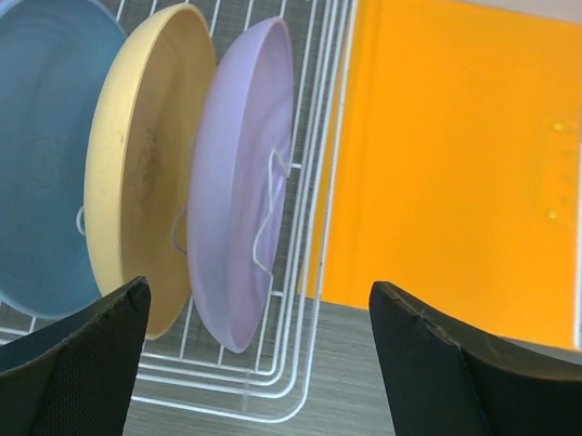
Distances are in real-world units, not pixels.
Please estimate how far pixel 175,159 lies from pixel 198,358.
About 0.164 m apart.
Please estimate how far pixel 552,142 lies from pixel 105,102.
About 0.386 m apart.
Please estimate how far pixel 181,249 lies from pixel 558,47.
About 0.404 m apart.
Which one is closer to the lens, pixel 552,142 or pixel 198,358, in this image?
Pixel 198,358 is closer to the camera.
how far away is pixel 212,9 from the camera in this shot
Somewhere near 0.419 m.
Depth of pixel 558,47 from the viewer?
It's about 0.424 m away.
Which is the more distant of pixel 175,159 and pixel 105,102?
Pixel 175,159 sits farther back.
